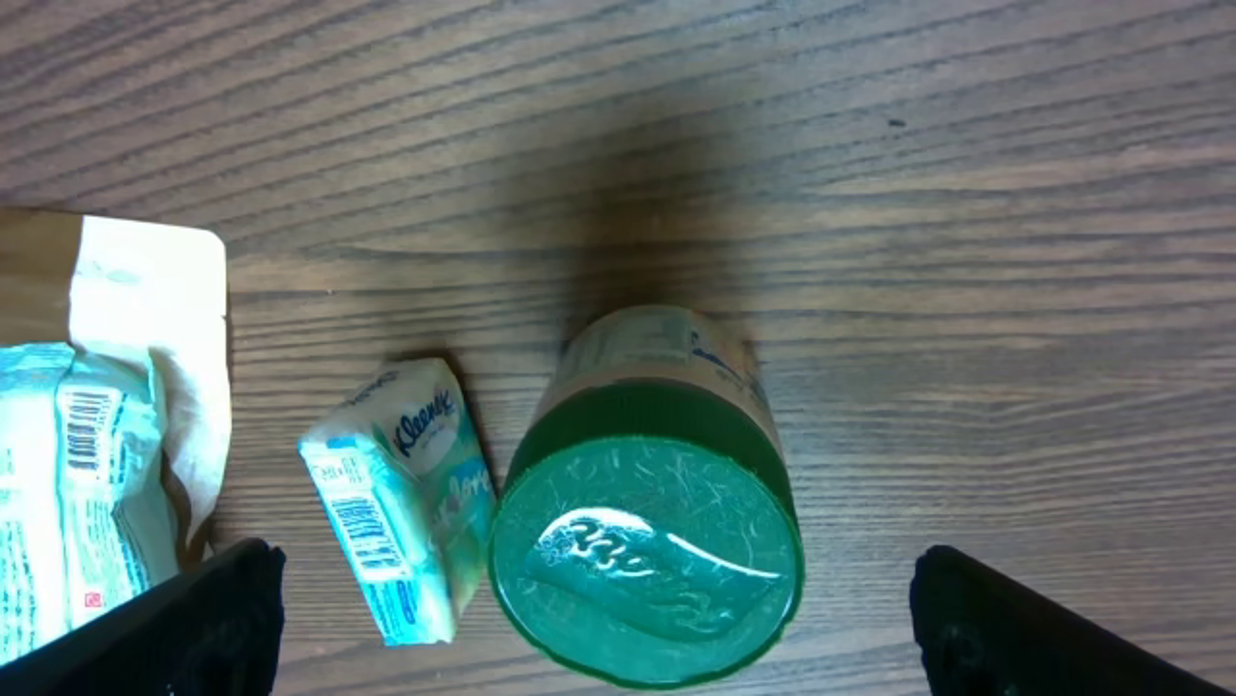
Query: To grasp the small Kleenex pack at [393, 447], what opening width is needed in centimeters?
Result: 5.1 cm
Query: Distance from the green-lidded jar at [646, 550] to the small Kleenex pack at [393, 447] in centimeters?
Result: 8.1 cm
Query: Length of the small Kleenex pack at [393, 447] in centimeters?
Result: 7.5 cm
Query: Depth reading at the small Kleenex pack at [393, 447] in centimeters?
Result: 16.9 cm
